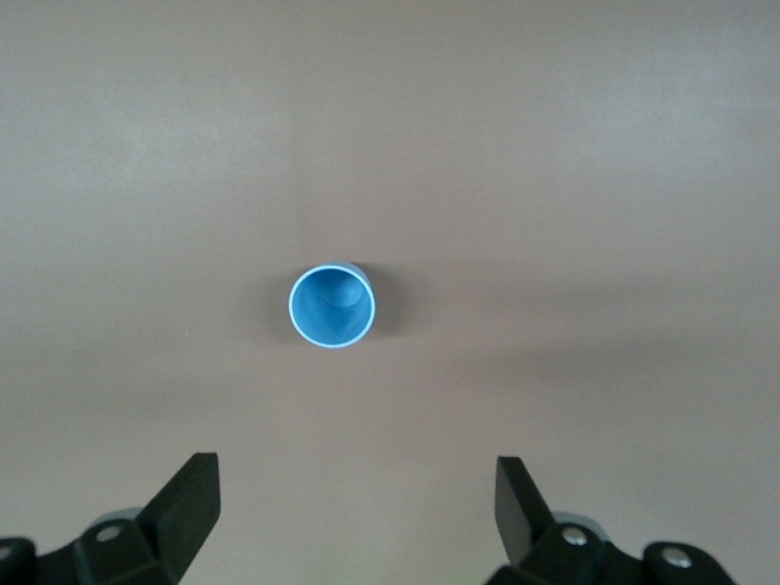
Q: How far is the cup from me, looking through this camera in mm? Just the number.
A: 541
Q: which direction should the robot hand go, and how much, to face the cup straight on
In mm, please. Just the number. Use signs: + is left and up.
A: +55, +12
